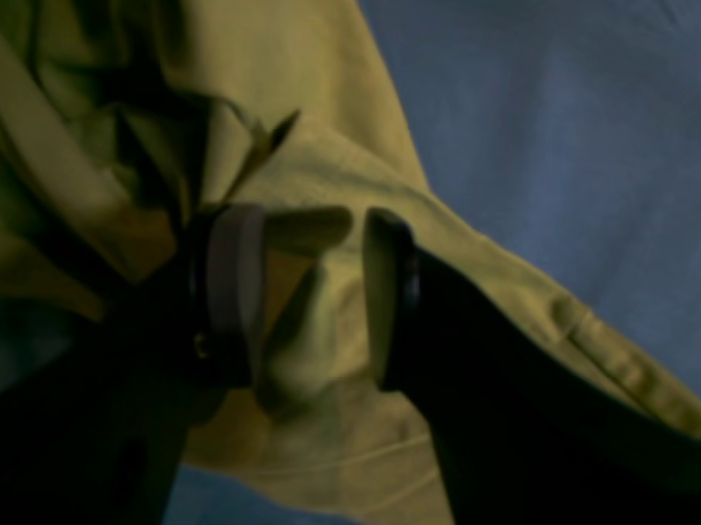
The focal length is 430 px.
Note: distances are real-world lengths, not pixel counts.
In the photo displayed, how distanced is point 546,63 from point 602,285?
0.099m

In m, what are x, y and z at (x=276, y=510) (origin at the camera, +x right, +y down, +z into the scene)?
(-0.027, 0.089, 0.151)

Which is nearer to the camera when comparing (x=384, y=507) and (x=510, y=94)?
(x=384, y=507)

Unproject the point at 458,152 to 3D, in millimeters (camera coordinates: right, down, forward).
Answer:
(45, -46, 183)

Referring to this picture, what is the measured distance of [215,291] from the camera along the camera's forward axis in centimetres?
8.1

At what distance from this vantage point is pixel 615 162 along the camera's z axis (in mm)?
184

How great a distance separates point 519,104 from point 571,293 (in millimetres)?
82

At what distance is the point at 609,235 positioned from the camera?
17.7cm

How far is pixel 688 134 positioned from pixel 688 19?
5.7cm

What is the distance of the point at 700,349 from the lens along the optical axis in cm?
16.8

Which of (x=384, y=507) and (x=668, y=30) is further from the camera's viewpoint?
(x=668, y=30)

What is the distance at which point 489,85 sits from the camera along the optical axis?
0.190 metres

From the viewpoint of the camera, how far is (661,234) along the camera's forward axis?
177mm

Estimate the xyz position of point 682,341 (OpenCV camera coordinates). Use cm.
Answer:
(12.2, 2.9, 16.9)

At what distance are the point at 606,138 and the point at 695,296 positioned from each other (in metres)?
0.070

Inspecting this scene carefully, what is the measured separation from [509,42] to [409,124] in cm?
6.1

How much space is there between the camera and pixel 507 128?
186 mm

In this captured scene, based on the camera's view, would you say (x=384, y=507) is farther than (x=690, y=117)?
No

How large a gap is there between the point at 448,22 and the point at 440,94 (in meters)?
0.037

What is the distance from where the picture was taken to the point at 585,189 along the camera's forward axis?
0.181 m

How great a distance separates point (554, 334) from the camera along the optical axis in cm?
16.6
